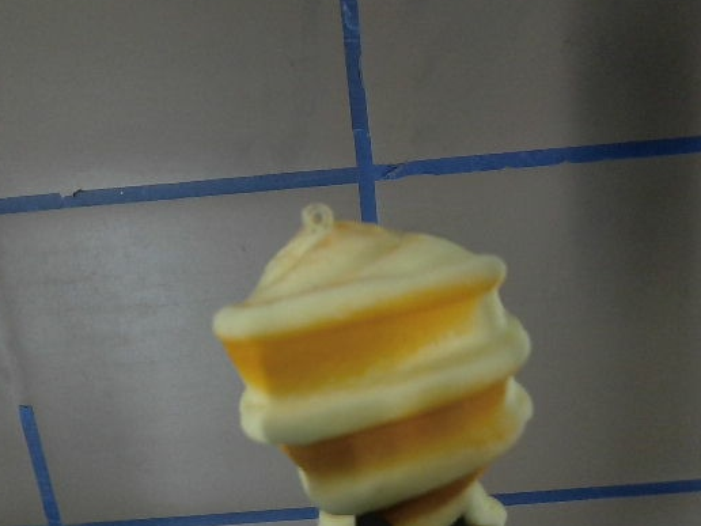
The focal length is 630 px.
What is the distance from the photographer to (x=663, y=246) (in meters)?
0.401

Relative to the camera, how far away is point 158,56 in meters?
0.376

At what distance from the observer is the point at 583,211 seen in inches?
15.59

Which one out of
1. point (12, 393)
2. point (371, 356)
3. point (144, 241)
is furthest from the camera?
point (12, 393)

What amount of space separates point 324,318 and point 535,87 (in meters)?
0.305

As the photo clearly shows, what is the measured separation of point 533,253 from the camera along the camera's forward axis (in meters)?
0.403

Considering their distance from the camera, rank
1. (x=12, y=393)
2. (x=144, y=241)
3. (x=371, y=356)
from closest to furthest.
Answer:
(x=371, y=356), (x=144, y=241), (x=12, y=393)

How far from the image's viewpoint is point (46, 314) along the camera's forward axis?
16.43 inches

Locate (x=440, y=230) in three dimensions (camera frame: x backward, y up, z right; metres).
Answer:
(-0.400, 0.021, 0.057)

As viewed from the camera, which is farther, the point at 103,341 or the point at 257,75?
the point at 103,341

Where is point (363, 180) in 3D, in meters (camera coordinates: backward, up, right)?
(-0.393, 0.051, 0.008)

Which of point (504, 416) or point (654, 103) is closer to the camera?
point (504, 416)

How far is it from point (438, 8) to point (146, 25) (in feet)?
0.555

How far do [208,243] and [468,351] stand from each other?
30.2 cm

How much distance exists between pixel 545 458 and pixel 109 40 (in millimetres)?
392

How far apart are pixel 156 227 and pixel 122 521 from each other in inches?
8.77

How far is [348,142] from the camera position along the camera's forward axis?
0.387 meters

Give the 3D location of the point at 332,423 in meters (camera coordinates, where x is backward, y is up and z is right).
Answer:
(-0.124, -0.032, -0.004)

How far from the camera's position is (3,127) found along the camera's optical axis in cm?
38.7

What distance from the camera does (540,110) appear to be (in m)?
0.381

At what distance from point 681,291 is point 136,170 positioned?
35.5 centimetres

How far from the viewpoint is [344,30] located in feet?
1.219

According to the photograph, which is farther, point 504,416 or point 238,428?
point 238,428
